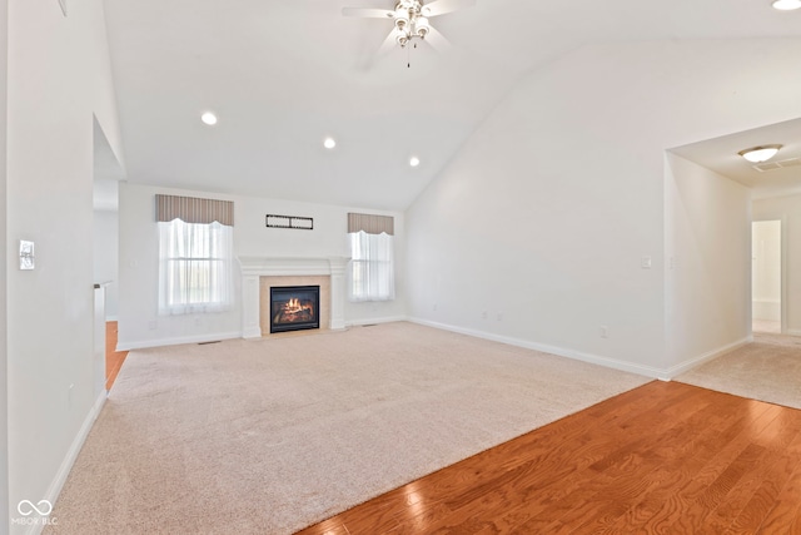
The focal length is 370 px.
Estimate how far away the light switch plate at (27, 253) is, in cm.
158.4
